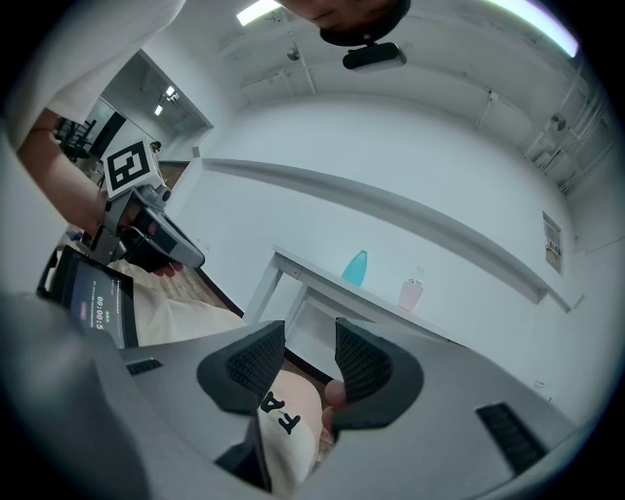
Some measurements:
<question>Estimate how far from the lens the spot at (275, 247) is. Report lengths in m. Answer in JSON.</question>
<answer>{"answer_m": 0.532}</answer>
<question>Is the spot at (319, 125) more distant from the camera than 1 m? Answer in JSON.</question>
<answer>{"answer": true}</answer>
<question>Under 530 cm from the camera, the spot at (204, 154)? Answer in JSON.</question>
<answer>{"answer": true}</answer>
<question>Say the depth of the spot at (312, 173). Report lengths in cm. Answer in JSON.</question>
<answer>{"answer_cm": 124.7}</answer>
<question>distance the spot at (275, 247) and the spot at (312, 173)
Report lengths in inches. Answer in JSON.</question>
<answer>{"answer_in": 39.2}</answer>
